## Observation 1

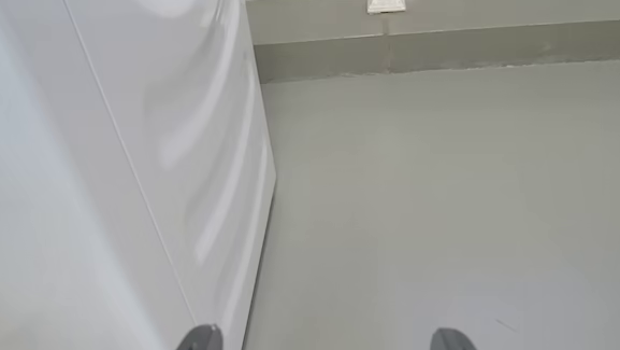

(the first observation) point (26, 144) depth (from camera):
24.5 cm
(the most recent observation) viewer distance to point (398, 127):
83.6 cm
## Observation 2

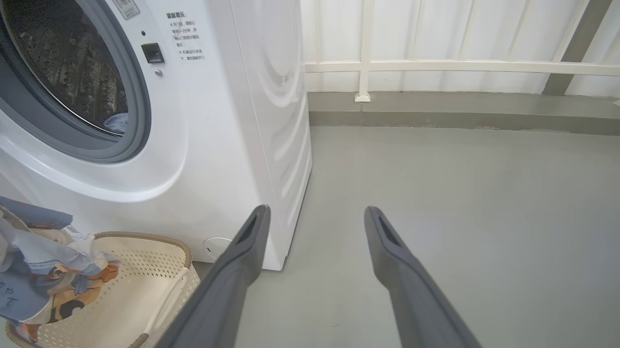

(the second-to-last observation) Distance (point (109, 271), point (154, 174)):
7.5 cm
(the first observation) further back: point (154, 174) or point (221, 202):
point (221, 202)
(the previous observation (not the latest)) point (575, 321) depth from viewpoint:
49.9 cm
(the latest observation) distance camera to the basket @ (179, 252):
44.4 cm
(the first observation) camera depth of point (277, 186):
74.0 cm
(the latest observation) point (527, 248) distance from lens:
50.7 cm
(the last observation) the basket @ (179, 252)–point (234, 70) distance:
35.8 cm
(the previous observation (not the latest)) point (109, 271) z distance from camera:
29.2 cm
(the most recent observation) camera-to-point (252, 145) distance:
33.5 cm
